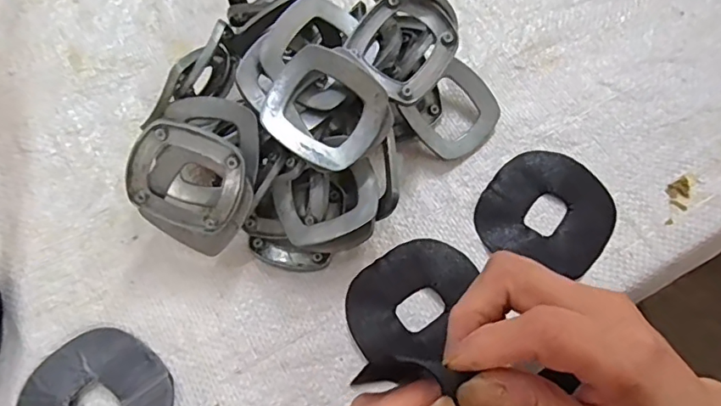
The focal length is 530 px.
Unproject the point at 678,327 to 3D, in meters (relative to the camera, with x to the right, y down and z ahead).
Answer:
(0.603, 0.236, 1.010)

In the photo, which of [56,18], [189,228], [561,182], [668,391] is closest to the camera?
[668,391]

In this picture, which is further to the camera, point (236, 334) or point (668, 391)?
point (236, 334)

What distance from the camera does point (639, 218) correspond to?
13.00 inches

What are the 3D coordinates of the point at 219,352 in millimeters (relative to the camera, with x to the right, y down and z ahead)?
(-82, 87, 307)

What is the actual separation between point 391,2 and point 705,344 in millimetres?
1016

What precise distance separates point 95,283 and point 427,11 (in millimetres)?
258

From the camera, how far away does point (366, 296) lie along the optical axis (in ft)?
1.035

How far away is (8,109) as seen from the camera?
0.352 metres

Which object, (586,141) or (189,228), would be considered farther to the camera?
(586,141)

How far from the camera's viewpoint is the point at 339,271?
32.2 cm

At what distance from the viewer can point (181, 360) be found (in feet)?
1.007

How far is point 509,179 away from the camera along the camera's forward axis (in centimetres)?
33.9

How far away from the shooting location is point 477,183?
341mm

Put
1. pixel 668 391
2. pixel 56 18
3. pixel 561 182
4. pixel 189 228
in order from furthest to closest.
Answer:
pixel 56 18 → pixel 561 182 → pixel 189 228 → pixel 668 391

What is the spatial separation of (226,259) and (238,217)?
41mm

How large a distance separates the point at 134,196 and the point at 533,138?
0.816ft

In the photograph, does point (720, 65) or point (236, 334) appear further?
point (720, 65)

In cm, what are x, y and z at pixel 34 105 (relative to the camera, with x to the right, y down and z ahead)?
(-21.5, -6.4, 34.7)

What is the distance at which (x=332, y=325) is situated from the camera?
31.1 cm

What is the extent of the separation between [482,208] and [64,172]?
10.56 inches

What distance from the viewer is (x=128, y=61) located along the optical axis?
375 mm

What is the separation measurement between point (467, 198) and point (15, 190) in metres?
0.288
